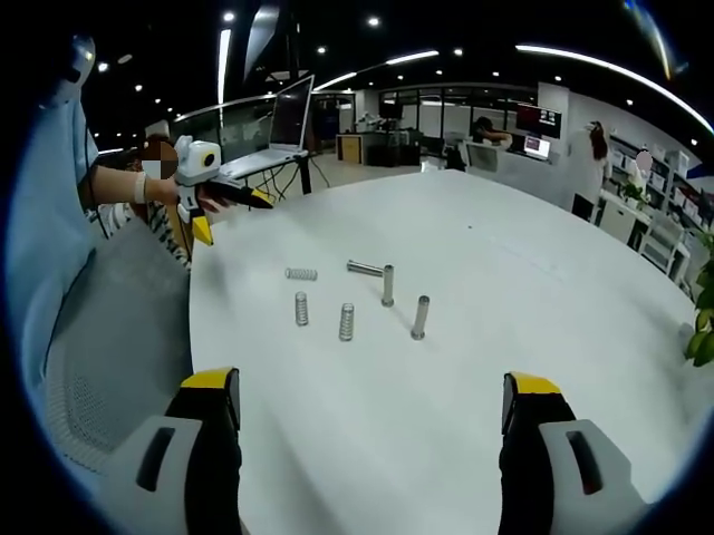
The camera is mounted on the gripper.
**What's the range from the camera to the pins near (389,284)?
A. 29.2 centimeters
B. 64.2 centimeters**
A

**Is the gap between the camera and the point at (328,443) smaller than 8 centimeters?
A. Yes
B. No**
B

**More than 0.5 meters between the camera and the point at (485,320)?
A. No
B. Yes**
A

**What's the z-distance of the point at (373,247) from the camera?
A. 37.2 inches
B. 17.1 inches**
B

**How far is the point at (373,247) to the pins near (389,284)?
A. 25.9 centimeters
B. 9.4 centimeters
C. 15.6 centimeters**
C

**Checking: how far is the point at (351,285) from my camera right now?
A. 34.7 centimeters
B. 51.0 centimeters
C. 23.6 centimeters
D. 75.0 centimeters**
A

